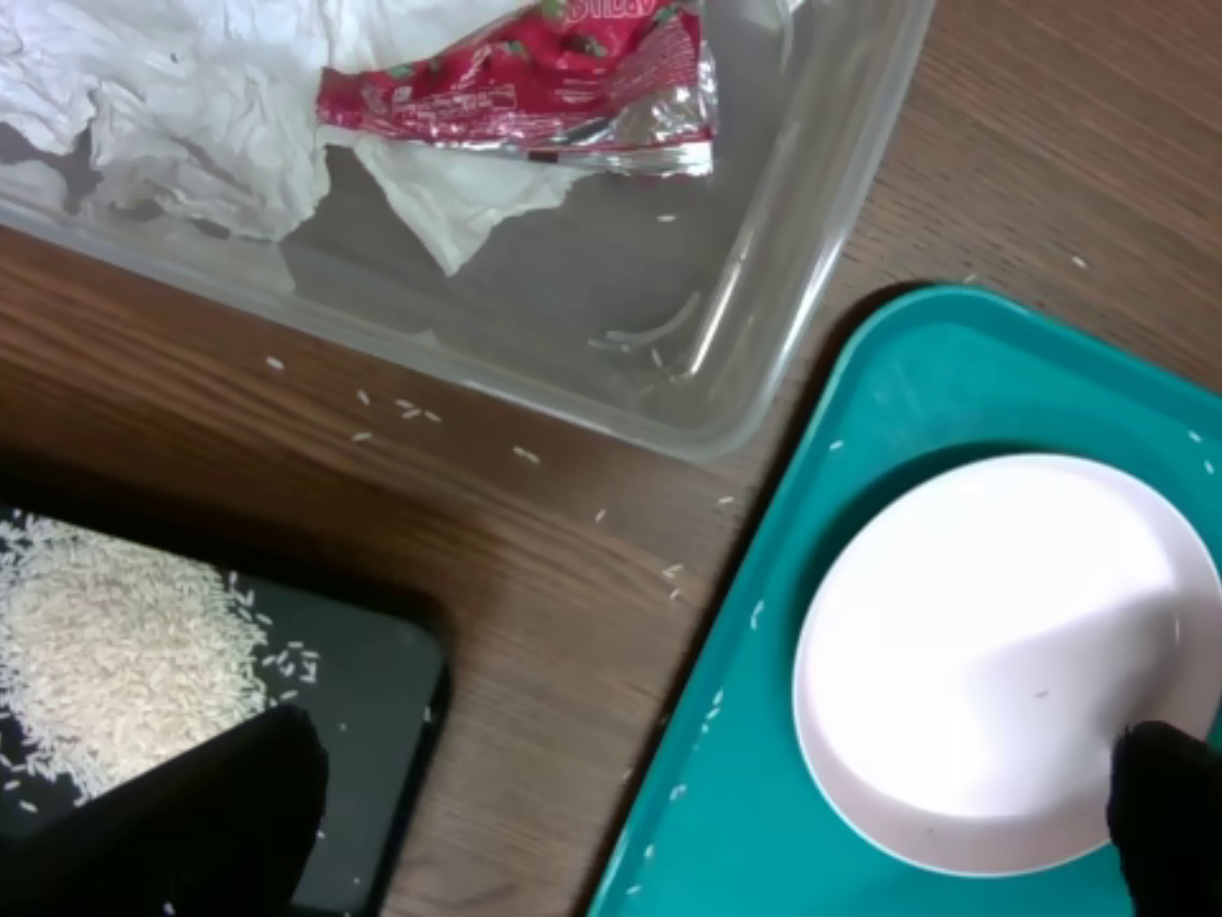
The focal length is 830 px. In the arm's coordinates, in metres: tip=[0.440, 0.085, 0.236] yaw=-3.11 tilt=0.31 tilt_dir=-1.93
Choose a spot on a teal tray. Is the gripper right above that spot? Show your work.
Teal tray: at (968, 383)
Where the gripper would land: (648, 443)
Offset right in the image ≈ 0.128 m
Offset up in the image ≈ 0.024 m
Image right, in the arm's axes = (cos(yaw), sin(yaw)) = (cos(-3.11), sin(-3.11)) = (-1.000, -0.032)
Image up, in the arm's axes = (-sin(yaw), cos(yaw)) = (0.032, -1.000)
Move = offset right * image right + offset up * image up = 0.128 * (-1.000, -0.032) + 0.024 * (0.032, -1.000) = (-0.127, -0.028) m
Goal = tip + move = (0.440, 0.085) + (-0.127, -0.028) = (0.313, 0.057) m
Length of the move = sqrt((-0.127)^2 + (-0.028)^2) = 0.130 m
Lined up (within 0.02 m)? 0.130 >= 0.02, so no
